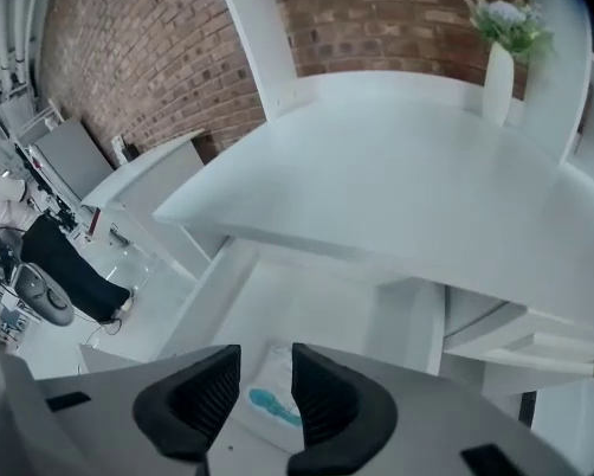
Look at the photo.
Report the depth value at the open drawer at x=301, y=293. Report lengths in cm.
Close to 28.6 cm.
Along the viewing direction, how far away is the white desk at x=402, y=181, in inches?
About 6.4 in from the camera.
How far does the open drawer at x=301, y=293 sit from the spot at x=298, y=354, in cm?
The distance is about 19.7 cm.
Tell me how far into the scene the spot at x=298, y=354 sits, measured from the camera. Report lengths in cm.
Around 9.1 cm.
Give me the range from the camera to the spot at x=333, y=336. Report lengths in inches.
9.2 in.
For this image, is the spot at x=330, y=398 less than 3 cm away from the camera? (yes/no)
no
